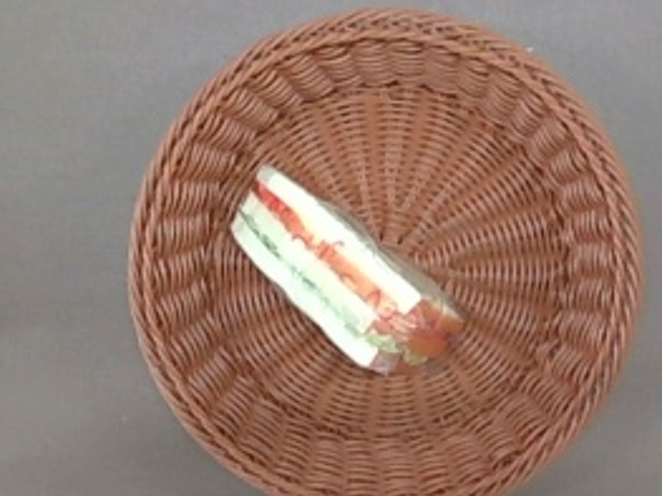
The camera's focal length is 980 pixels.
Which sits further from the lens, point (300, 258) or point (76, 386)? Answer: point (76, 386)
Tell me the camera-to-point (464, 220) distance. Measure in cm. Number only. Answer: 59.4
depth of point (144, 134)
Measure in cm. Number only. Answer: 61.6
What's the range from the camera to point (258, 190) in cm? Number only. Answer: 58.0
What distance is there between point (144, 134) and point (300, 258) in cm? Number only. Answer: 14.8
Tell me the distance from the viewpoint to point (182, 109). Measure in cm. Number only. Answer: 55.9
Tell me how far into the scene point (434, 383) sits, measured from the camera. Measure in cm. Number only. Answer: 60.3
